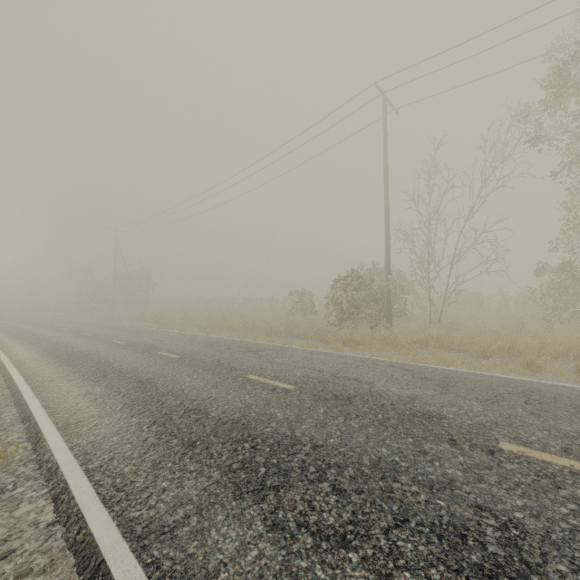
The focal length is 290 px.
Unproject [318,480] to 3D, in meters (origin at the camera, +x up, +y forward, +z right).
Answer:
(-2.07, 3.14, 0.31)

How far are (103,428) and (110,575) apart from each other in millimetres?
2961

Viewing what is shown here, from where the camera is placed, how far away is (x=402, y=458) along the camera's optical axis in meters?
3.43

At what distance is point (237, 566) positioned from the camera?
2.26 m

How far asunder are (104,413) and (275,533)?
4319 mm

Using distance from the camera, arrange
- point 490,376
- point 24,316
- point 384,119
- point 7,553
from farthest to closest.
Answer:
point 24,316 > point 384,119 > point 490,376 > point 7,553

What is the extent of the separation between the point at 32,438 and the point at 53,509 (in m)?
2.33

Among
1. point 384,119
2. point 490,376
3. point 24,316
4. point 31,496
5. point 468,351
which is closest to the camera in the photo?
point 31,496

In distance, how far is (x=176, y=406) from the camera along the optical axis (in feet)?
17.7

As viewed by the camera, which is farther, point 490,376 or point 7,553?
point 490,376

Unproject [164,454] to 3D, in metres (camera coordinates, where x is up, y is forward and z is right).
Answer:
(-2.19, 3.87, -1.67)

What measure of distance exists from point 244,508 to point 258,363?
17.4 feet

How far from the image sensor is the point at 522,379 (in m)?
6.24

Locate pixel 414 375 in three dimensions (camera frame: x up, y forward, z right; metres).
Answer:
(-1.95, 6.61, 2.84)

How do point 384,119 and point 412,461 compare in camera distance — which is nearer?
point 412,461

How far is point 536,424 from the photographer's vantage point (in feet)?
13.3

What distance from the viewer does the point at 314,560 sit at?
226cm

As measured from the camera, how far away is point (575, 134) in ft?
25.8

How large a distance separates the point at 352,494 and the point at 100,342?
14.1 meters

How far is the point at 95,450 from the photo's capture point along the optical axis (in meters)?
4.11

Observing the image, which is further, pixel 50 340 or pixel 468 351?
pixel 50 340

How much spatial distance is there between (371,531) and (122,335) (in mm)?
15922

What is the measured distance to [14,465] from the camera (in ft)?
13.5
